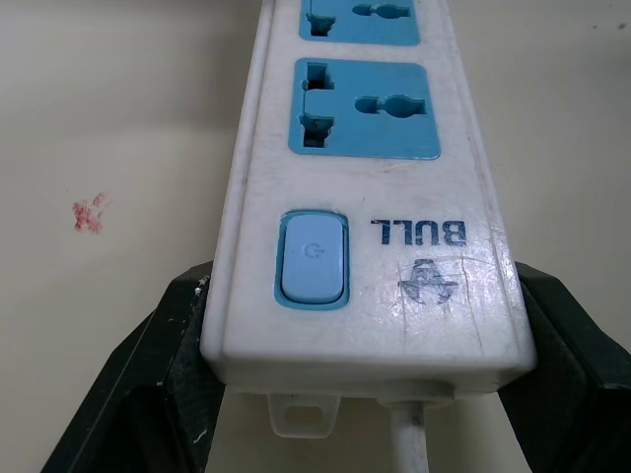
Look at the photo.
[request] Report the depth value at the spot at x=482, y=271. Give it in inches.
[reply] 2.8 in
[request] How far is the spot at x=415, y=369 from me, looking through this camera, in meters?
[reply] 0.064 m
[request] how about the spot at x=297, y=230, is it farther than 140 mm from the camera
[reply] Nope
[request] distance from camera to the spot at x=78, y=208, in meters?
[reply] 0.116 m
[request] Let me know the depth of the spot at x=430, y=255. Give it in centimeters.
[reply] 7.2 cm
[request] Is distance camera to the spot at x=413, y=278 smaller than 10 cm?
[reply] Yep
